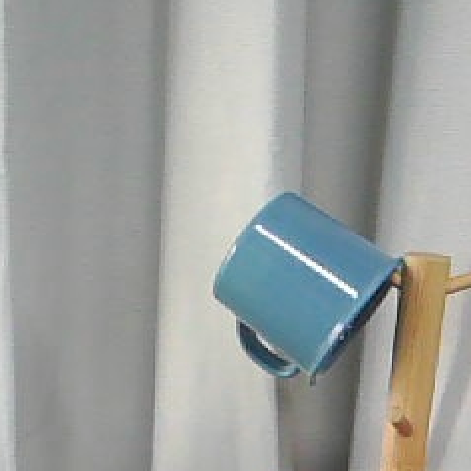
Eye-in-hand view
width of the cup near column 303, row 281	7.0 cm
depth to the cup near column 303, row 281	44.2 cm
